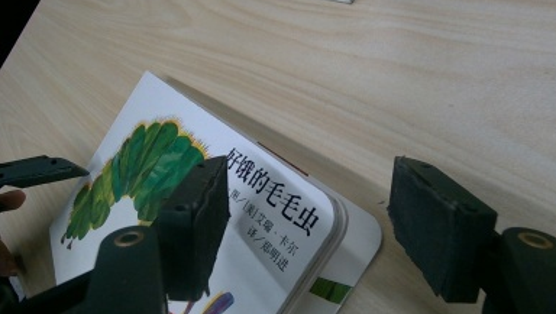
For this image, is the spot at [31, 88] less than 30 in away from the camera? yes
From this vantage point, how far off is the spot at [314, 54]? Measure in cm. approx. 16.7 cm
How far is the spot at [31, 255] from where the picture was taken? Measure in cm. approx. 24.9 cm
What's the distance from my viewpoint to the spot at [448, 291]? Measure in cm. approx. 7.0 cm
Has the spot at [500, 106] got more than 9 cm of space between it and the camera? yes
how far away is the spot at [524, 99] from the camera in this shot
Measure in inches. approx. 4.5 in
